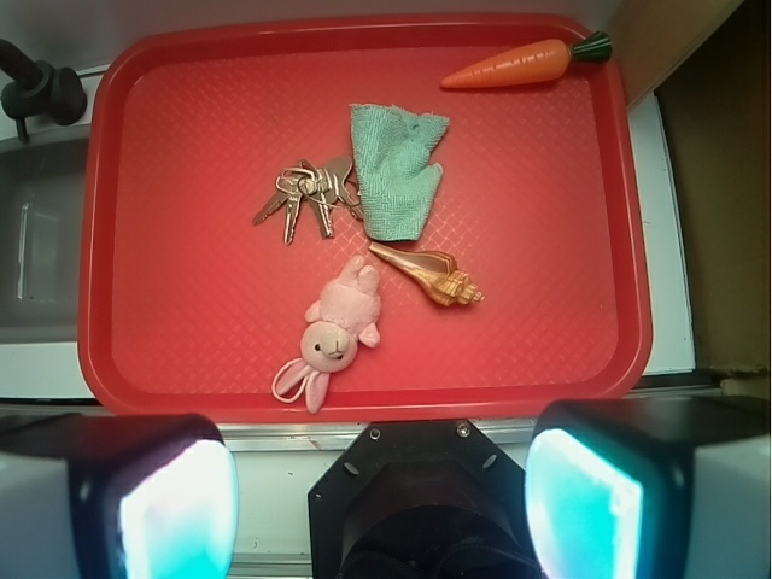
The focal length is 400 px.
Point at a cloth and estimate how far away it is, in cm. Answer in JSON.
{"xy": [395, 139], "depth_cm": 27.9}
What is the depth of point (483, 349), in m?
0.286
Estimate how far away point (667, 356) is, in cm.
28.2
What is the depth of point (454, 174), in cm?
29.8
